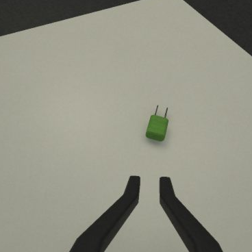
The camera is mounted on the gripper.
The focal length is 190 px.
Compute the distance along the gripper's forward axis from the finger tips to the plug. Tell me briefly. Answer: The along-axis distance from the fingertips to the plug works out to 97mm.
